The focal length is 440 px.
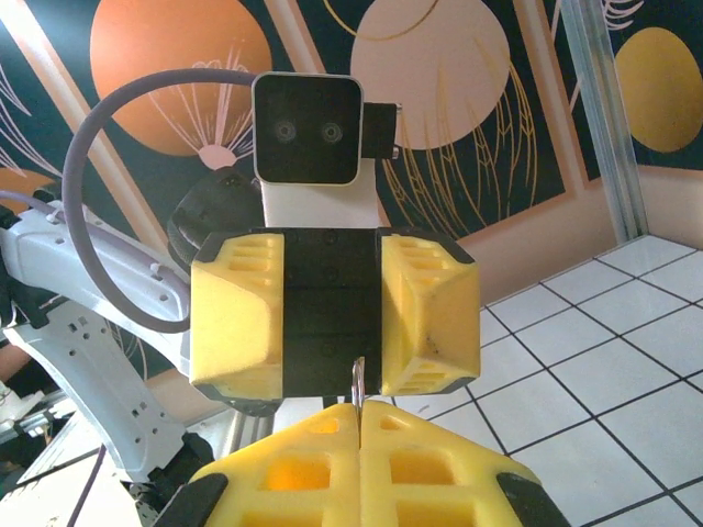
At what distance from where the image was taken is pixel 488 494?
2.27 inches

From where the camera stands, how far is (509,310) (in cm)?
70.7

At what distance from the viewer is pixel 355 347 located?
173 mm

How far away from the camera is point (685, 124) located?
0.598m

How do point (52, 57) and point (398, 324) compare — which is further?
point (52, 57)

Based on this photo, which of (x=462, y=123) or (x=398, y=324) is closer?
(x=398, y=324)

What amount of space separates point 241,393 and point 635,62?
29.93 inches

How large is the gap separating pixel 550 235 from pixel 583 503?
19.93 inches

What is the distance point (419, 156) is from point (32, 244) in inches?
22.08

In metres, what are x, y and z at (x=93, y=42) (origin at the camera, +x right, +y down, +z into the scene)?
(-0.375, -0.329, 0.626)

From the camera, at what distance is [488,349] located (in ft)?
2.092

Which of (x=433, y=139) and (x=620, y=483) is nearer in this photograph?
(x=620, y=483)

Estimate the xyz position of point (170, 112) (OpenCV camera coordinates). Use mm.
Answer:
(-278, -240, 665)

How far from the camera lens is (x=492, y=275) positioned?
79.3 cm

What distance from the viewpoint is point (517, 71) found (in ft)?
2.289

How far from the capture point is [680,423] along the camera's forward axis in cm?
41.1

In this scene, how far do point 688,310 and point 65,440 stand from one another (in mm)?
1213
